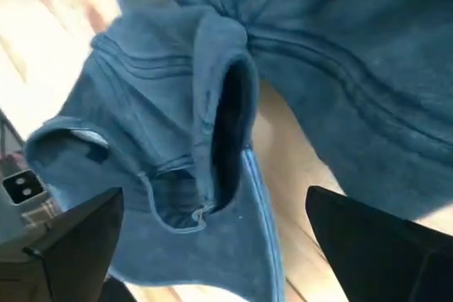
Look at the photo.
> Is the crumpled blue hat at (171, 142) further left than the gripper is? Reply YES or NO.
YES
